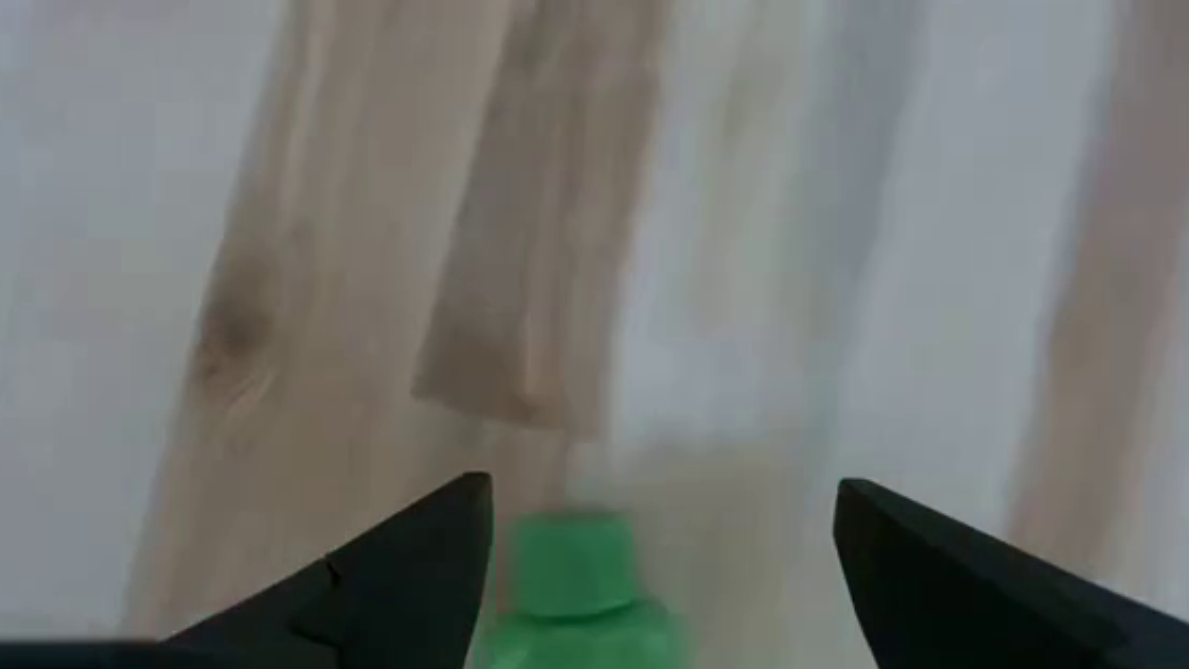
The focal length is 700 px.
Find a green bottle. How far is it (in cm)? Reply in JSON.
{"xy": [582, 657], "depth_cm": 11.7}
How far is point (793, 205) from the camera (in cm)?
14.7
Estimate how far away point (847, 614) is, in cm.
14.8
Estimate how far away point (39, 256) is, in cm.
13.1
